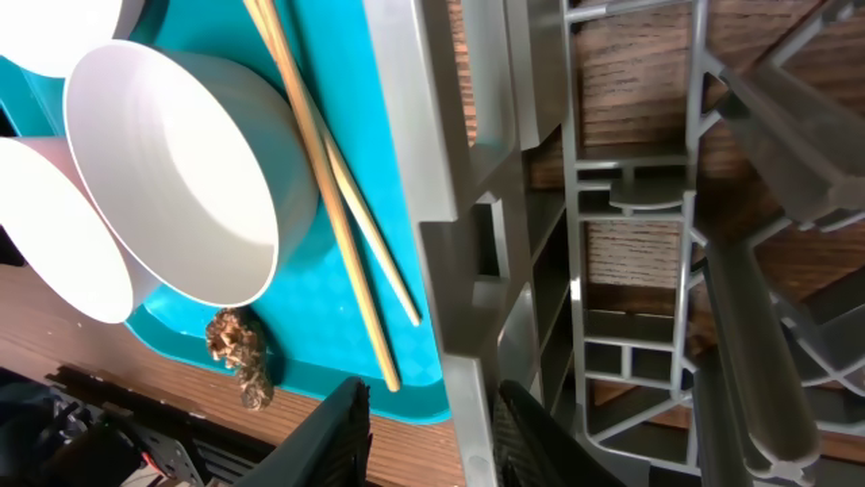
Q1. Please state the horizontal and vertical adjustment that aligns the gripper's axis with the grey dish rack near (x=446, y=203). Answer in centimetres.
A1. 0.3 cm right and 5.0 cm up.

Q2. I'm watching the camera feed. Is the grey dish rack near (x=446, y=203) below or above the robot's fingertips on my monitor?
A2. Above.

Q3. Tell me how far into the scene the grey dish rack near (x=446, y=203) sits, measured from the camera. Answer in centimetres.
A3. 6.4 cm.

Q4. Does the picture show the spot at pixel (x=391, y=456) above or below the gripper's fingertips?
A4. Below.

